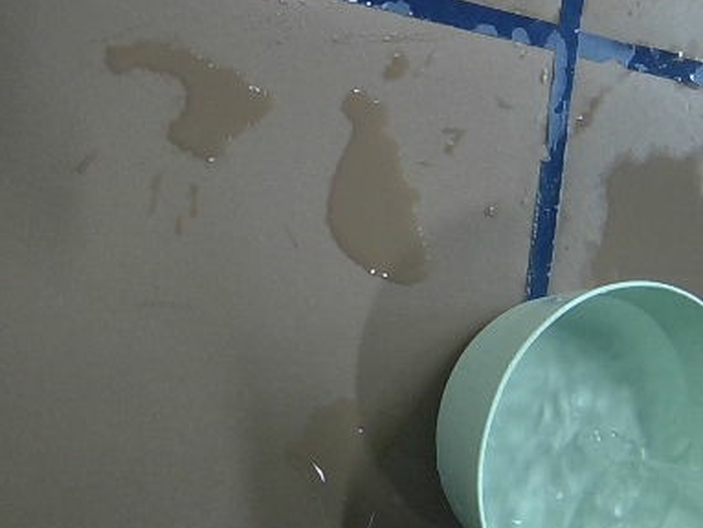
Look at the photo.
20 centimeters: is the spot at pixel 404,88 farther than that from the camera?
Yes
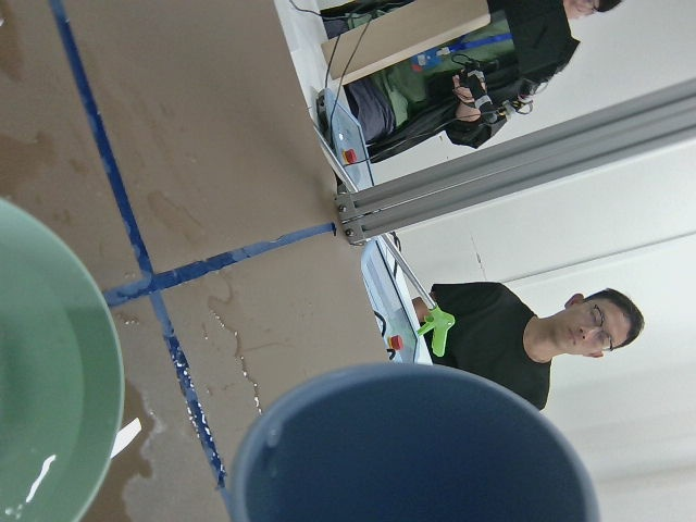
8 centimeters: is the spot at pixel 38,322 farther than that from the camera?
Yes
